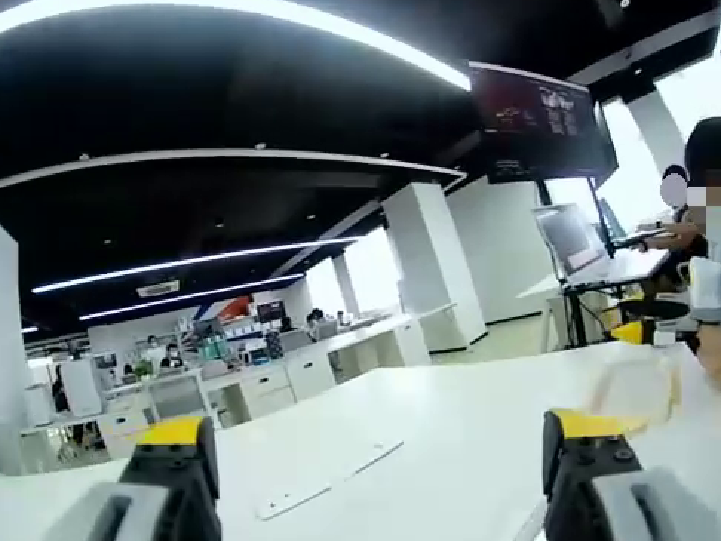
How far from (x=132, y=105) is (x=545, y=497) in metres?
2.699

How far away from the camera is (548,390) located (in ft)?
1.648

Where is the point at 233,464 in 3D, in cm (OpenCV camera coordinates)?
(-29.6, 44.2, 57.3)

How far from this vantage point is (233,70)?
5.706 ft

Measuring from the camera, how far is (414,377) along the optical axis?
0.974 meters

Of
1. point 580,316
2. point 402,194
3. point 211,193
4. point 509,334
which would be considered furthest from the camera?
point 402,194

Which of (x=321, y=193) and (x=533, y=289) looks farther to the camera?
(x=321, y=193)

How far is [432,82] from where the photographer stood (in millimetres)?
2529

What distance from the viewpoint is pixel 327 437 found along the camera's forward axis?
64.6cm

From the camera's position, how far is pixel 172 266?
4.300 m

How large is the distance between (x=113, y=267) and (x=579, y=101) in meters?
5.275

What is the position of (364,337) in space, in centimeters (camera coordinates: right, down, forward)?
(3.4, 65.9, 305.0)

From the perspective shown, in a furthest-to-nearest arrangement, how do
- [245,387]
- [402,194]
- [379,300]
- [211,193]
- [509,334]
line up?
1. [379,300]
2. [402,194]
3. [509,334]
4. [211,193]
5. [245,387]

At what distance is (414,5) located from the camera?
1.628m

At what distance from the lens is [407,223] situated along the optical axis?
470.1cm

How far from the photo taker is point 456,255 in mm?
4619

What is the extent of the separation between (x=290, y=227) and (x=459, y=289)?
277.6 cm

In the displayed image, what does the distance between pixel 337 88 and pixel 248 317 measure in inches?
158.86

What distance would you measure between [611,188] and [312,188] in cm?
422.5

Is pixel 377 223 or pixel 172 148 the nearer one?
pixel 172 148

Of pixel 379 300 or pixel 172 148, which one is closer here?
pixel 172 148

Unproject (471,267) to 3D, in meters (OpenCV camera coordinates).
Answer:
(1.862, -0.052, 5.060)

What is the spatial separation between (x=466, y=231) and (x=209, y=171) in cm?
404.5
